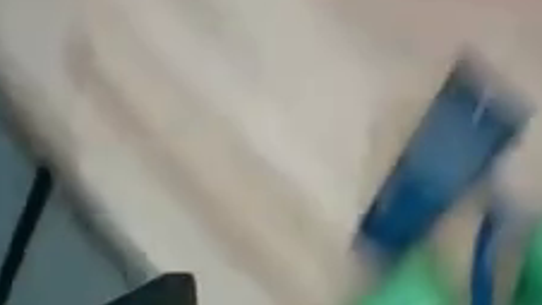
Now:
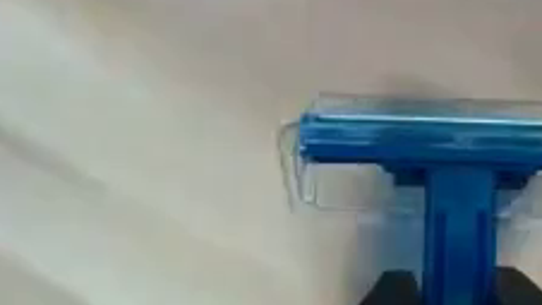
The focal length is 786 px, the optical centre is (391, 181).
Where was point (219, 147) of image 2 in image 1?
[339, 63]
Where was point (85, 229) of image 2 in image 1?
[255, 91]
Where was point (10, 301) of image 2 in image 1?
[204, 123]
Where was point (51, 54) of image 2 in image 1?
out of view
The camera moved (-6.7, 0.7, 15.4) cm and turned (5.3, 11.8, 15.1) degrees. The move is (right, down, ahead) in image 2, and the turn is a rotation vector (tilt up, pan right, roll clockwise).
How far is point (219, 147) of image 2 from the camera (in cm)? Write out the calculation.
In image 1: (339, 63)
Lens distortion: small
Corrected for the turn = (339, 63) rotated by (-5.3, -11.8, -15.1) degrees = (154, 173)
Shift in x = 154 - 219 = -65 px
Pixels from centre = 154 - 391 = -237 px
Depth = (focal length * move right - pixels from centre * move ahead) / shift = (786 * (-6.7) - (-237) * 15.4) / (-65) = (-5266.2 - (-3649.8)) / (-65) = -1616.4 / (-65) = 24.9 cm
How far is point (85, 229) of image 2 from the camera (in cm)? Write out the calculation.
In image 1: (255, 91)
Lens distortion: small
Corrected for the turn = (255, 91) rotated by (-5.3, -11.8, -15.1) degrees = (72, 223)
Shift in x = 72 - 85 = -13 px
Pixels from centre = 72 - 391 = -319 px
Depth = (focal length * move right - pixels from centre * move ahead) / shift = (786 * (-6.7) - (-319) * 15.4) / (-13) = (-5266.2 - (-4912.6)) / (-13) = -353.6 / (-13) = 27.2 cm
